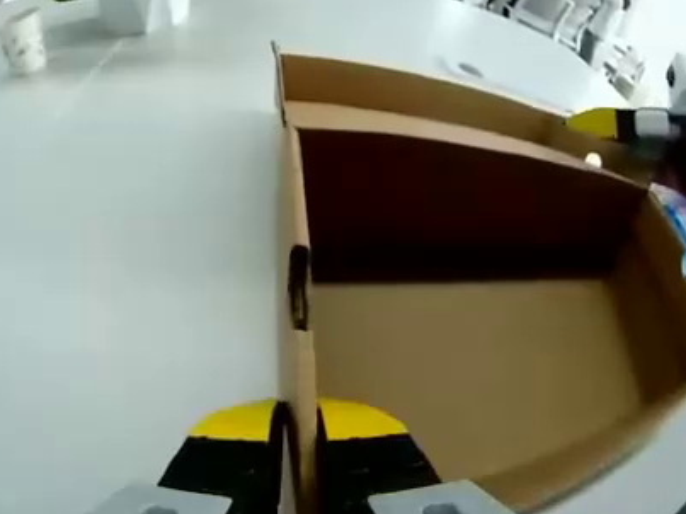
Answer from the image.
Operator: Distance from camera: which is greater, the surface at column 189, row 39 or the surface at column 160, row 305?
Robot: the surface at column 189, row 39
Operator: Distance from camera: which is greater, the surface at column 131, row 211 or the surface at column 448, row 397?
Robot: the surface at column 131, row 211
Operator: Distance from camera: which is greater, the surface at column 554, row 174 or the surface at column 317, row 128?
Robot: the surface at column 554, row 174
